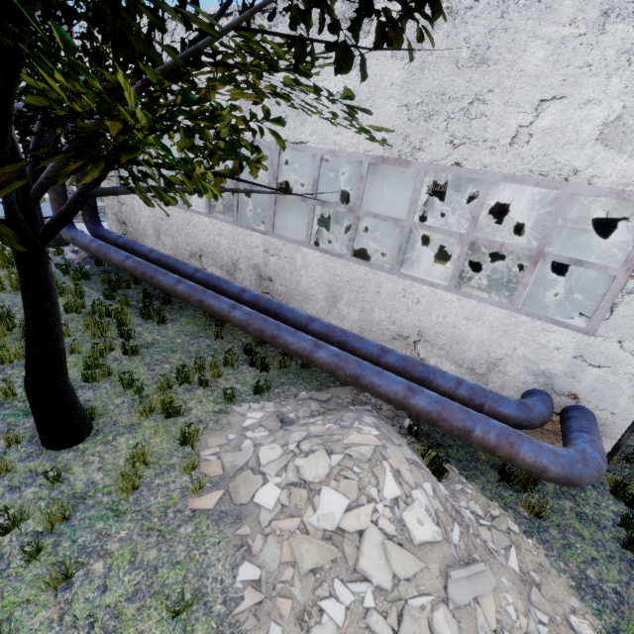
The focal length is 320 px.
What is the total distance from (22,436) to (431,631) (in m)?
6.81

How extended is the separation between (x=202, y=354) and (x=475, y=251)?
13575mm

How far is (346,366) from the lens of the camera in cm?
662

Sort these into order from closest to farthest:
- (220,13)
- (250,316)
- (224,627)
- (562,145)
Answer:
1. (224,627)
2. (220,13)
3. (562,145)
4. (250,316)

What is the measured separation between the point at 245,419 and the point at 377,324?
13.3 ft

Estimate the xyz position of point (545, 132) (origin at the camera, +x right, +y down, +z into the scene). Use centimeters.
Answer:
(392, -317, 545)

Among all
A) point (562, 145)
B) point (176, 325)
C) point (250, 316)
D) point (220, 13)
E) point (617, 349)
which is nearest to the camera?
point (220, 13)

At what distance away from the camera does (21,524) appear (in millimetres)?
4270

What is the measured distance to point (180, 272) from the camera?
10.2 m

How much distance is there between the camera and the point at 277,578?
396 cm

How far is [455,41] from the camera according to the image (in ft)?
18.8

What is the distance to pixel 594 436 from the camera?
5.60m

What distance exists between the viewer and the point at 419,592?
12.7 feet

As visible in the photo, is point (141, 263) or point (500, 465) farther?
point (141, 263)

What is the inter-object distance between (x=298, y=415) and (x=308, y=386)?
1036 mm

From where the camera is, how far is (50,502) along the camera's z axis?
456 centimetres

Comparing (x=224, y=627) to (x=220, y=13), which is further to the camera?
(x=220, y=13)

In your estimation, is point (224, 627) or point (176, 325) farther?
point (176, 325)

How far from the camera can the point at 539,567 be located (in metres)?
4.72

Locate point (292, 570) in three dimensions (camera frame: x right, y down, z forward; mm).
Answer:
(-301, 3144, 3938)

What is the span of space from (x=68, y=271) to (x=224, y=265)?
5769mm

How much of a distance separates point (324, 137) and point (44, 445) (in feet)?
27.2

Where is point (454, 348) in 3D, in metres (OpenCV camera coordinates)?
(3.22, 0.73, 7.43)
